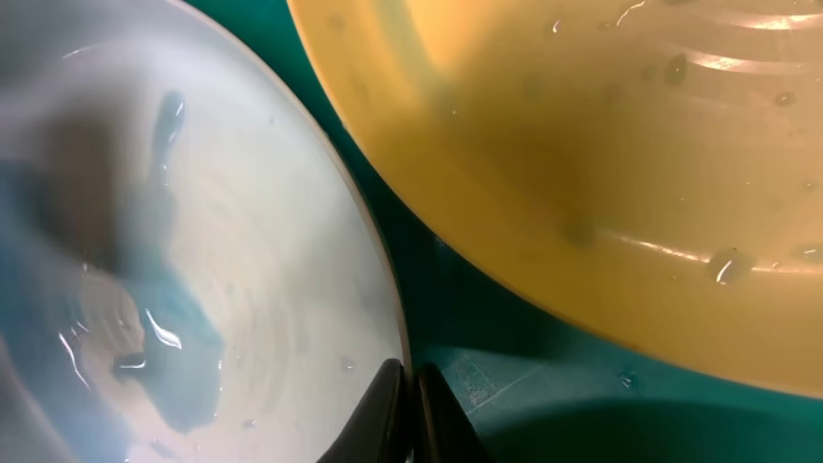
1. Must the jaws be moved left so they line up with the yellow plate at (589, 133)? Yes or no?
No.
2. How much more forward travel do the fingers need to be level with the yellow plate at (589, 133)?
0.013 m.
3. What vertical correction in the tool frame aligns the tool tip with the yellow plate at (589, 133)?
Up: 0.054 m.
